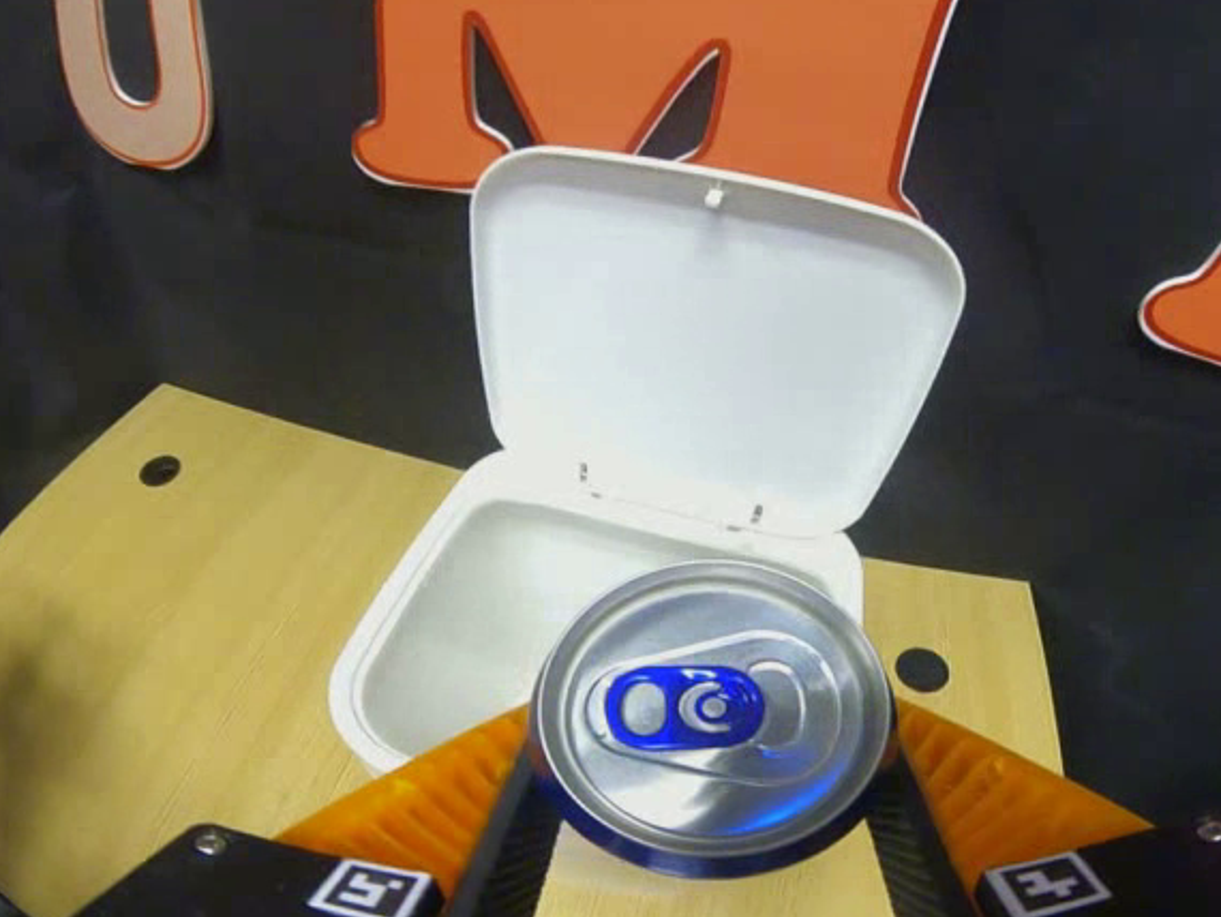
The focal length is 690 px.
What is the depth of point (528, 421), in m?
0.320
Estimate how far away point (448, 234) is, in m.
0.410
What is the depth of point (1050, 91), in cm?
26.3
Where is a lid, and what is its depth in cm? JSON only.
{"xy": [718, 309], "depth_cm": 24.9}
